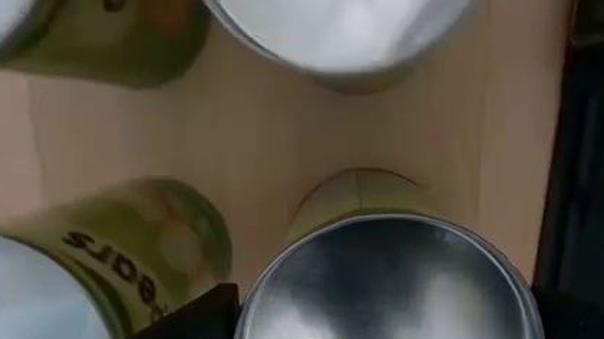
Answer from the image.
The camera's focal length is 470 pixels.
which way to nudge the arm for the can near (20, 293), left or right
Left!
